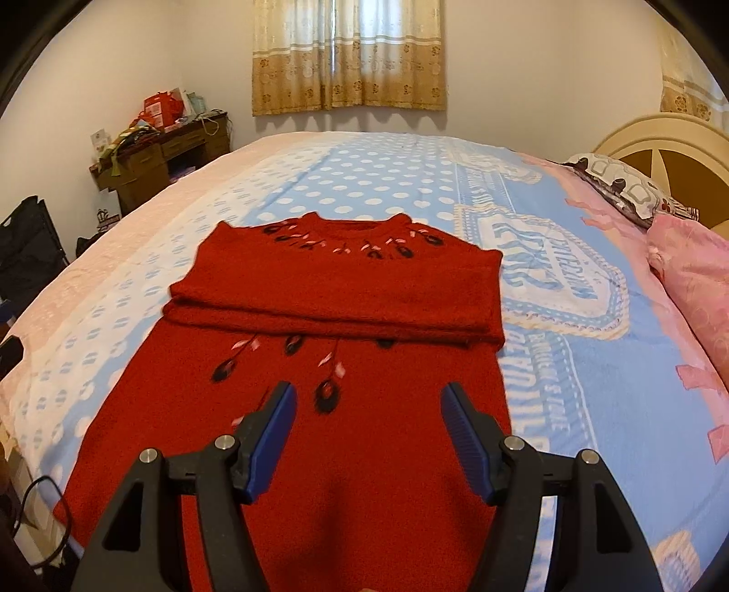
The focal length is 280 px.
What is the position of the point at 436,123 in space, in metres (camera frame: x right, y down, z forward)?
(0.452, -1.300, 1.538)

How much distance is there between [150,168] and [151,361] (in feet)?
6.28

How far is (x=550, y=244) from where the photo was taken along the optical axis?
383 millimetres

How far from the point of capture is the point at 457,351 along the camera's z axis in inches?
9.10

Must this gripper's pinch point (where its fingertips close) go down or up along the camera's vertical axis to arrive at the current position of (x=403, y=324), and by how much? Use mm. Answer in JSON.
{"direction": "up", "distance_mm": 29}

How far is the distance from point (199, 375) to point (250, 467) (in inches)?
7.32

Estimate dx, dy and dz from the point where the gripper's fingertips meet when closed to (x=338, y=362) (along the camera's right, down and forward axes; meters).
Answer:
(-0.026, 0.002, 0.096)

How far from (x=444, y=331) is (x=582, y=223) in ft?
1.68

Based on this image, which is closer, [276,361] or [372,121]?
[276,361]

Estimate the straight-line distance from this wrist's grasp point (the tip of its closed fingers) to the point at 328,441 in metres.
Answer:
0.07

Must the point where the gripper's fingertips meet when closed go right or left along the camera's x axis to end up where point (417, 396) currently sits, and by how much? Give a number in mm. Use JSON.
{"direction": "right", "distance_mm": 34}

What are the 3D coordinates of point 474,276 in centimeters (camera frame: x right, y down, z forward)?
(11.4, -4.2, 28.8)

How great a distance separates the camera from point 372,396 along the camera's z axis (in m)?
0.20

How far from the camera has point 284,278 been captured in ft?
0.97

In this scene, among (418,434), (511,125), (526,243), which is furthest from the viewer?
(511,125)

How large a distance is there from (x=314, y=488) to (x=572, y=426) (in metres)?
0.20

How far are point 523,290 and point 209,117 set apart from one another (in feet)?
8.24

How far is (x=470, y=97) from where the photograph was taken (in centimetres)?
133.9

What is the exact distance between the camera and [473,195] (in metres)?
0.50

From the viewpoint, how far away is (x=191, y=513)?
12.0 cm

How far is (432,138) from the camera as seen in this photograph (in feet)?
3.14

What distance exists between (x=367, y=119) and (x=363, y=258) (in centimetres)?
185.7

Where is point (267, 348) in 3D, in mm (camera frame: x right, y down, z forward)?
(-91, 30, 236)

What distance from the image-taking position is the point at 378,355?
0.753 feet

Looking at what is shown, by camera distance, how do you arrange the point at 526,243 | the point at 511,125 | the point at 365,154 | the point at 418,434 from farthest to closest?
1. the point at 511,125
2. the point at 365,154
3. the point at 526,243
4. the point at 418,434

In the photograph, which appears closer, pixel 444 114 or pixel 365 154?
pixel 365 154

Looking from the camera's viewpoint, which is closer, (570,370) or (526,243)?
(570,370)
